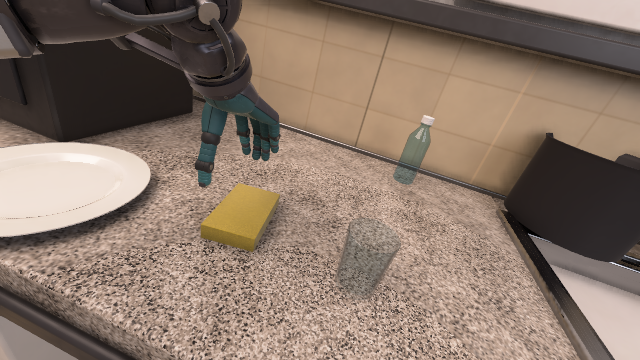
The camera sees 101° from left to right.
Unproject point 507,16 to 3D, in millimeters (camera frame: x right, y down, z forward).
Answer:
(431, -376, 608)

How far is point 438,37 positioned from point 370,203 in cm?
46.7

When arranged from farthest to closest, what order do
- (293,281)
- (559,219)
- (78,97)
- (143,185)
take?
1. (559,219)
2. (78,97)
3. (143,185)
4. (293,281)

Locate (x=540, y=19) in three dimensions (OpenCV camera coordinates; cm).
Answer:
(49.5, -36.1, 59.3)

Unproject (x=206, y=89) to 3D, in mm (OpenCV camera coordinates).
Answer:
(-109, -87, 254)

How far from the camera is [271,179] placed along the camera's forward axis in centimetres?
57.5

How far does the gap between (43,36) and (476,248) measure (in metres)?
0.637

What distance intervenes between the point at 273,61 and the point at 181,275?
69.6 centimetres

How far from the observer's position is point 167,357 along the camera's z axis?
0.259 meters

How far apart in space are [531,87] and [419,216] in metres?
0.445

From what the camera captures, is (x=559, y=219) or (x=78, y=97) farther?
(x=559, y=219)

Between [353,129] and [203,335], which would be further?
[353,129]

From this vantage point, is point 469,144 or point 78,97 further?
point 469,144

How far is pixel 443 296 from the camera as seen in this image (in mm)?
391

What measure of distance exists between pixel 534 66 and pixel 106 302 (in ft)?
3.022

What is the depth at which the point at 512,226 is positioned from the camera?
0.612 m

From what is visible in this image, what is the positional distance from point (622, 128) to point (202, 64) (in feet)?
3.044

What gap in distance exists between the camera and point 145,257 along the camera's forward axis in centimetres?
33.4

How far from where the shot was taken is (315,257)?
15.79 inches

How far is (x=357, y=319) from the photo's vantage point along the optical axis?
0.326 meters

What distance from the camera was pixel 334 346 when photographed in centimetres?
29.0

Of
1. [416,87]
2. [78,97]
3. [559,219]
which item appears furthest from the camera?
[416,87]

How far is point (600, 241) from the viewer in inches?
21.60
